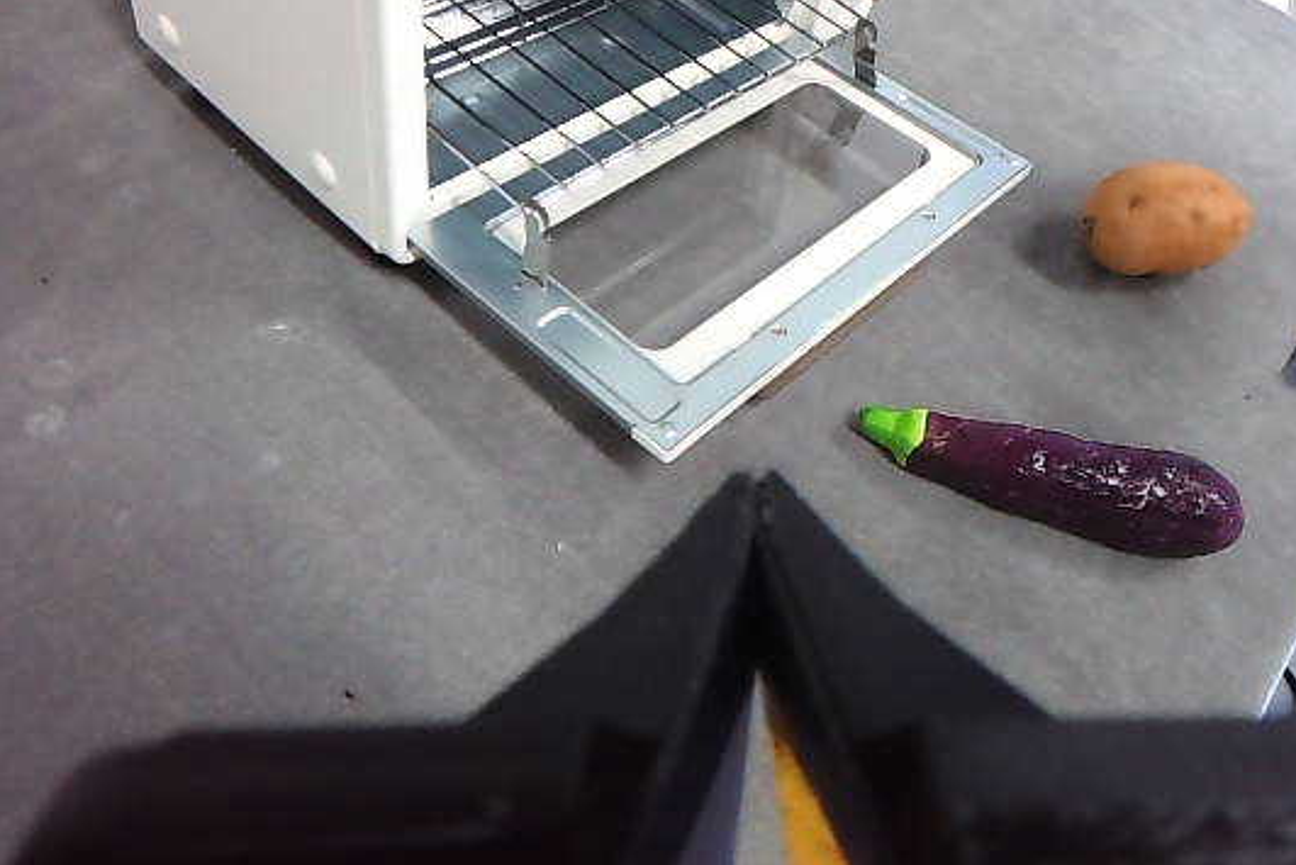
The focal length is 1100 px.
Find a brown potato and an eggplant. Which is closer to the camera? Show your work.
Brown potato: pixel (1168, 218), depth ≈ 58.8 cm
Eggplant: pixel (1053, 481), depth ≈ 47.6 cm
Comparison: 47.6 < 58.8
Answer: eggplant
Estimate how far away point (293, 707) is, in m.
0.384
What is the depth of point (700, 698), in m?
0.085
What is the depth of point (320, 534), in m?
0.428
